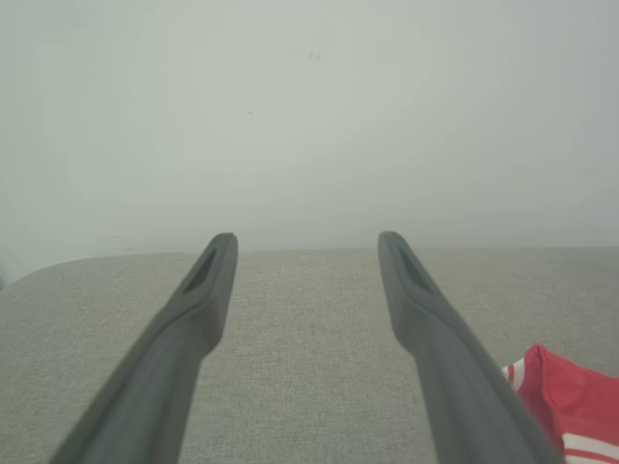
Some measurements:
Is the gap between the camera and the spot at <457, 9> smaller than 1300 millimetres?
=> yes
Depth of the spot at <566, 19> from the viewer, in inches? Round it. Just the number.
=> 21
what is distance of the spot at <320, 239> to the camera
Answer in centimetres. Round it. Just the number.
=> 70
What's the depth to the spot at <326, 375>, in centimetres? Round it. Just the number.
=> 29
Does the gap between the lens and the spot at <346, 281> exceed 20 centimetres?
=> yes
